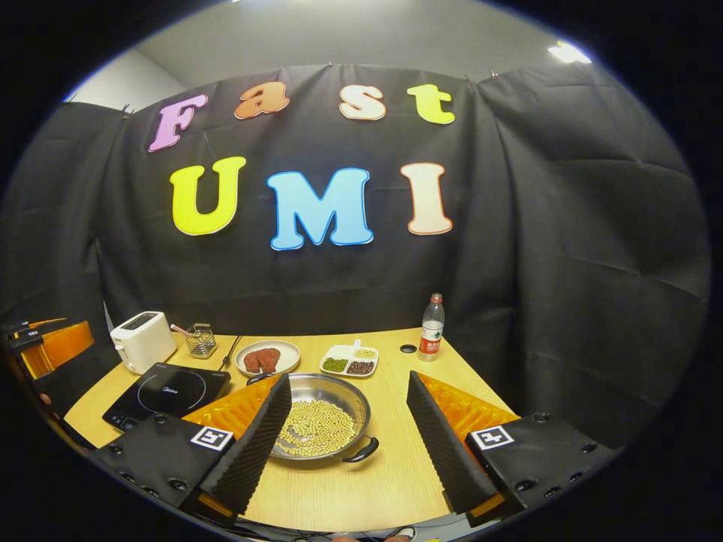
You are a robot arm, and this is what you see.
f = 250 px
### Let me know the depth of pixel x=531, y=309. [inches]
It's about 26.8in away.

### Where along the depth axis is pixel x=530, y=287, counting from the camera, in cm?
Its depth is about 69.0cm.

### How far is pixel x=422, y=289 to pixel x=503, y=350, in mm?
Estimated: 455mm.

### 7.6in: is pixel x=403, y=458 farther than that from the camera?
yes

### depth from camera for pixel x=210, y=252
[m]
It's about 0.764m away.

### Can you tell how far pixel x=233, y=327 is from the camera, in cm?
The camera is 82.7cm from pixel x=233, y=327.

